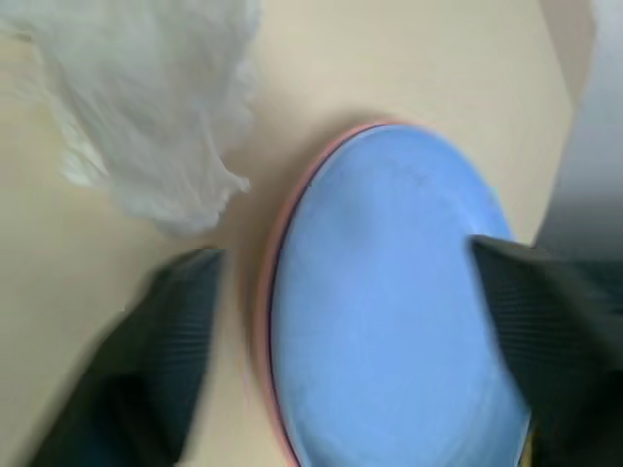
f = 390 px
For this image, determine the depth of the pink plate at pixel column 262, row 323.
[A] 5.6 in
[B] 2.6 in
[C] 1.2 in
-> [A] 5.6 in
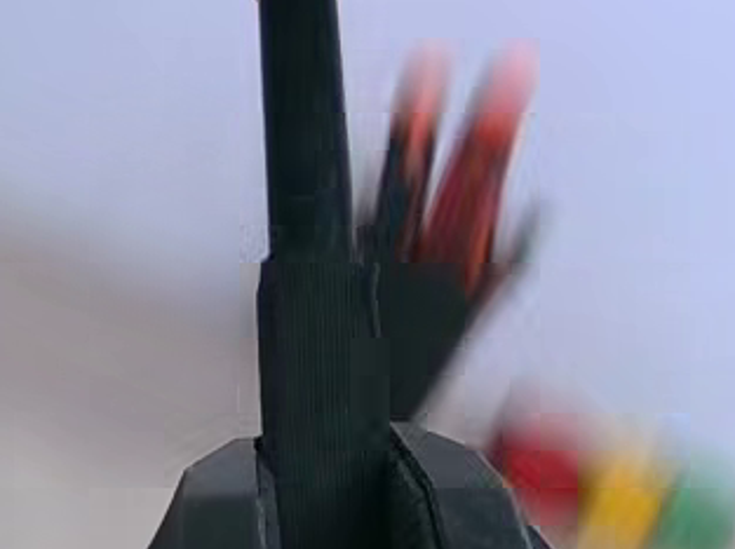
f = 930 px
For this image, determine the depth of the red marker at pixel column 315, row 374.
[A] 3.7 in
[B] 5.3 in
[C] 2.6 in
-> [A] 3.7 in
